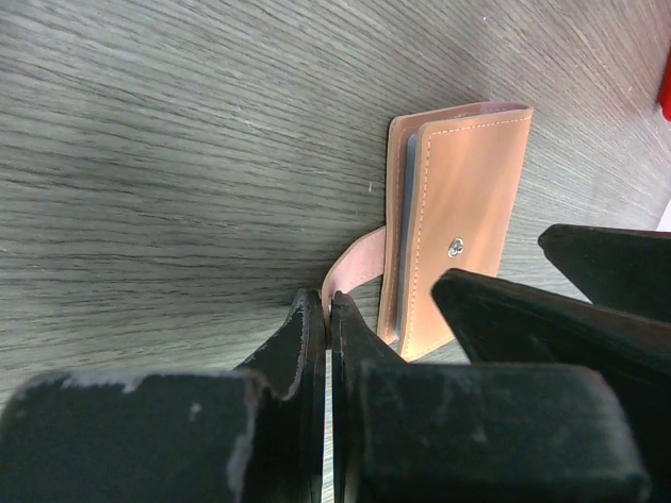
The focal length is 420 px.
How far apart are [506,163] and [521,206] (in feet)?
0.29

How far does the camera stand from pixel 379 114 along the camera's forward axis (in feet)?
0.48

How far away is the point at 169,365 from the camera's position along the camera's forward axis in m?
0.12

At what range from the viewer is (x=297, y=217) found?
0.453 feet

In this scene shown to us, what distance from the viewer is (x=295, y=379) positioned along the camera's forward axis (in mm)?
75

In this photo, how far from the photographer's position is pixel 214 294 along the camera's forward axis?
0.414 feet

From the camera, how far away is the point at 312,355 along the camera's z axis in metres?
0.09

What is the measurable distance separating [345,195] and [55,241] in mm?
89

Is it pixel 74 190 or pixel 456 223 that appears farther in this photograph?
pixel 456 223

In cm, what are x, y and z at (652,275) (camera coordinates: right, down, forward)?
(12.1, 0.9, 15.8)

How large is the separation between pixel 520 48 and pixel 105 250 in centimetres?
19.3

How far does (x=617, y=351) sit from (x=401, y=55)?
0.365ft

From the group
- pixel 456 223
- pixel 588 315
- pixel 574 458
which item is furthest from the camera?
pixel 456 223

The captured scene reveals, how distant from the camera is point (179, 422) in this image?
31mm

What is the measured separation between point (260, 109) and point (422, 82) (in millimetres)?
71

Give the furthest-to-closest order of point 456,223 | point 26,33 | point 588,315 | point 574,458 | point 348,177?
1. point 456,223
2. point 348,177
3. point 588,315
4. point 26,33
5. point 574,458

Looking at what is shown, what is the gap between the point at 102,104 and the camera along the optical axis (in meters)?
0.09

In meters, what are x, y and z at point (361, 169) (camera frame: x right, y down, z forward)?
(0.009, -0.029, 0.150)

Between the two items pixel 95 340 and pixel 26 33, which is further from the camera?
pixel 95 340

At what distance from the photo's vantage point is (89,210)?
0.10 m

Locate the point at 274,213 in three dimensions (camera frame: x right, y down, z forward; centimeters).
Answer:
(-1.9, -1.2, 13.1)

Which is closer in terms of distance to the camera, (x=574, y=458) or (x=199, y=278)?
(x=574, y=458)

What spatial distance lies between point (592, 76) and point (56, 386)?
313 mm
